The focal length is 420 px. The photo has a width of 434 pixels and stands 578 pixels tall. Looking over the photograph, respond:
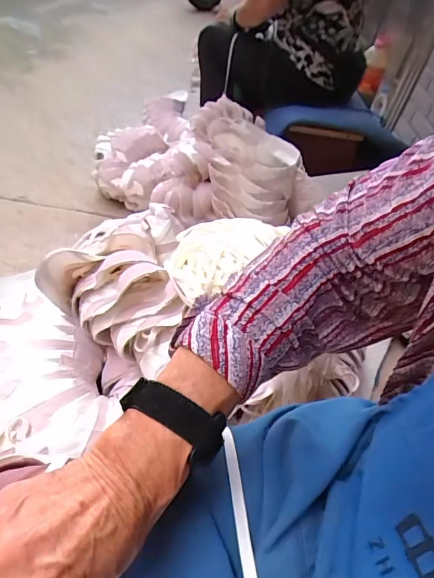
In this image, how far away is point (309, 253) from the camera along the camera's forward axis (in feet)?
0.93

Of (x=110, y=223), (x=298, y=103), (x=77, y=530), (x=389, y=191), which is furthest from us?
(x=298, y=103)

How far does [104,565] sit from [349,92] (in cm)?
165.4

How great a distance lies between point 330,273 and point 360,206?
48mm

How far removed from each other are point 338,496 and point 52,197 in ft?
4.25

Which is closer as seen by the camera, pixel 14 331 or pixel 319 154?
pixel 14 331

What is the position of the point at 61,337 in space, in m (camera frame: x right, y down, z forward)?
(-0.261, 0.081, 0.707)

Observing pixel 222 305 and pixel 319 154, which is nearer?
pixel 222 305

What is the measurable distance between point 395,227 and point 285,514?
0.682 feet

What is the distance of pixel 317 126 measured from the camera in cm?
137.1

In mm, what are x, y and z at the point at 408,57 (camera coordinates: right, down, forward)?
(1106, -1335, 2423)

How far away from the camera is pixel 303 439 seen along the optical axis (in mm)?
325

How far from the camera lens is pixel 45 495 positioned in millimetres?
219

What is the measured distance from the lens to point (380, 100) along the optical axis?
6.894 ft

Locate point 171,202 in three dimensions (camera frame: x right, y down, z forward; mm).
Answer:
(-123, -235, 1139)

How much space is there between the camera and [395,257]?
0.26 meters

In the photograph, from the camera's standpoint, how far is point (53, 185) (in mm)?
1396

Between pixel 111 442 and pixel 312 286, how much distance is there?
0.16 metres

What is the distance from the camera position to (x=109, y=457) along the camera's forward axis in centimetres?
23.8

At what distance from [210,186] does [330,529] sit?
3.213ft

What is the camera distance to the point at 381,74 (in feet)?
8.06

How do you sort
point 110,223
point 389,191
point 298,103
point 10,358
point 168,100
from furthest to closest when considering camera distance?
point 168,100
point 298,103
point 110,223
point 10,358
point 389,191

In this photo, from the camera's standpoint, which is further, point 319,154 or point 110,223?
point 319,154
